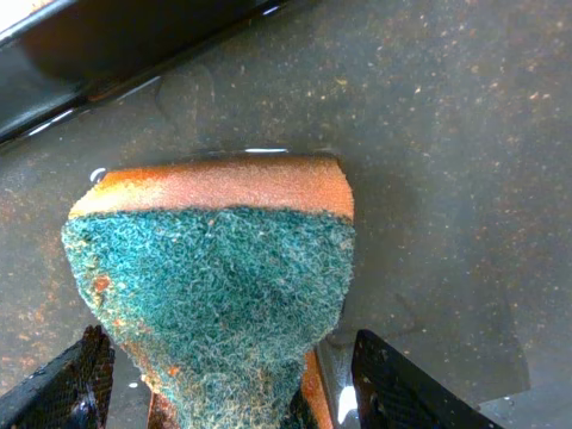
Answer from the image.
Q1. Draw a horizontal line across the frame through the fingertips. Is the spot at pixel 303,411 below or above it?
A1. below

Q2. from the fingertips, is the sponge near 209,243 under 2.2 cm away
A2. no

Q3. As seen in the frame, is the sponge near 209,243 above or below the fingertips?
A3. above

